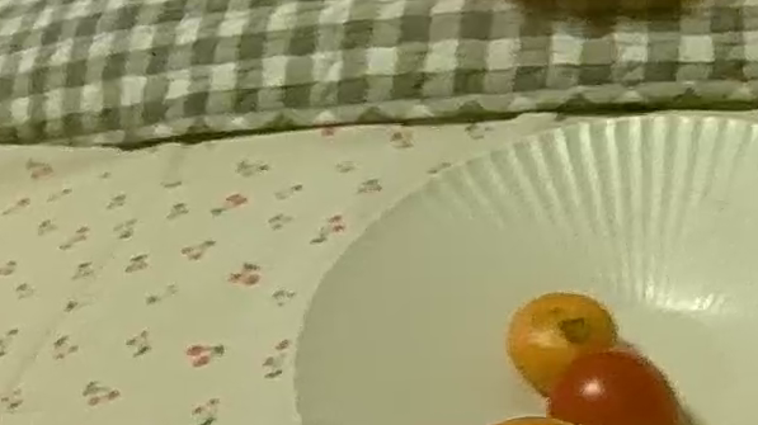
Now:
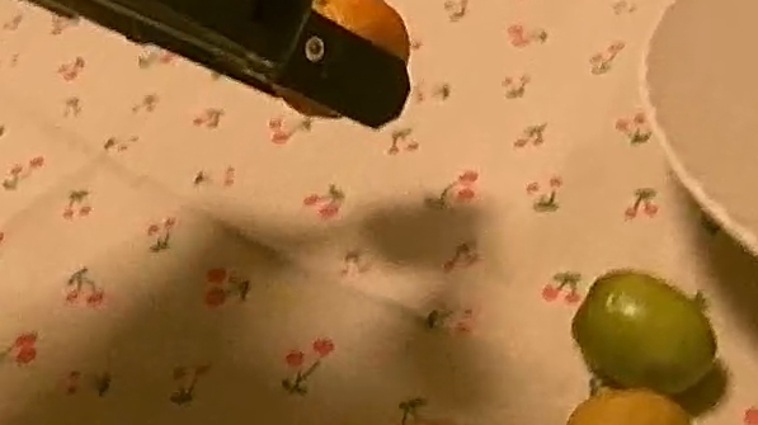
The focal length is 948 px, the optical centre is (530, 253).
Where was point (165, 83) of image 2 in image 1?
out of view
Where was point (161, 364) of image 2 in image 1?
out of view
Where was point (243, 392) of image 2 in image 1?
out of view
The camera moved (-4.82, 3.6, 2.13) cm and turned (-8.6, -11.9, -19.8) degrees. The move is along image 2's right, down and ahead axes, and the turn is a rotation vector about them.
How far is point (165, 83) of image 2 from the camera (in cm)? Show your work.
In image 1: out of view, so can't triangulate
Estimated depth ≈ 34.4 cm
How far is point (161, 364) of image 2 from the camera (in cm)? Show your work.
In image 1: out of view, so can't triangulate
Estimated depth ≈ 24.4 cm
